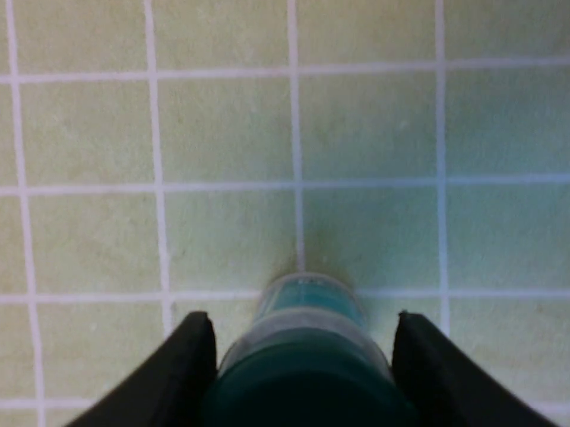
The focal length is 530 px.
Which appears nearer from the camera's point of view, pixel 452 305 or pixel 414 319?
pixel 414 319

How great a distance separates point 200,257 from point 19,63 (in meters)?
0.093

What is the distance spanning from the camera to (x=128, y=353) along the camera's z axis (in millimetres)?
191

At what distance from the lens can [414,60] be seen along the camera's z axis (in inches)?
7.01

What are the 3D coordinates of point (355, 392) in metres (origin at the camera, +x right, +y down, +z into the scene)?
(0.011, 0.027, 0.081)

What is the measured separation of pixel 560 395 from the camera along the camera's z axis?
0.584 ft

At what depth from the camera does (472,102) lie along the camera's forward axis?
17.7 centimetres

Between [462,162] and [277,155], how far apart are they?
0.062 metres

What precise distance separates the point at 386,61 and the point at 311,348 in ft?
0.404

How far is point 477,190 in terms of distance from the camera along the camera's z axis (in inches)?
7.01

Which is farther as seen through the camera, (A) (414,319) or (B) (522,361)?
(B) (522,361)

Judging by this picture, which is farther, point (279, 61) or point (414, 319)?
point (279, 61)

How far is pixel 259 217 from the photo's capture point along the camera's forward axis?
18.5cm

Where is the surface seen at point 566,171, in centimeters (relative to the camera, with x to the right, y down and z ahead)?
(9.2, -1.4, 17.5)

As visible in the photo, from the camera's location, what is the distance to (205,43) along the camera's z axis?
18.4 cm

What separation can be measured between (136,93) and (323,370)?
0.137 metres

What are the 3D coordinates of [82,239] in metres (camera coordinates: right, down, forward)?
(-0.071, 0.009, 0.191)

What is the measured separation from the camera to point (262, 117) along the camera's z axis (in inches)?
7.22

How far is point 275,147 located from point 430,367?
0.355 ft

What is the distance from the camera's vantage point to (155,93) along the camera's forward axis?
186 mm

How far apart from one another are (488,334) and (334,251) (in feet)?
0.193
